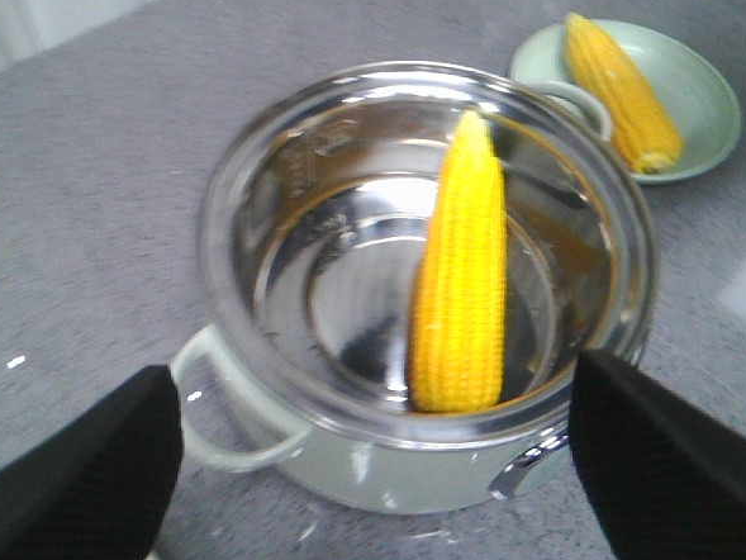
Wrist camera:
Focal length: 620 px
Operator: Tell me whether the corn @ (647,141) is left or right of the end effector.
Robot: Right
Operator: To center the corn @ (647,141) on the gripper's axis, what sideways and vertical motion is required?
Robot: 22.0 cm to the right, then 3.5 cm down
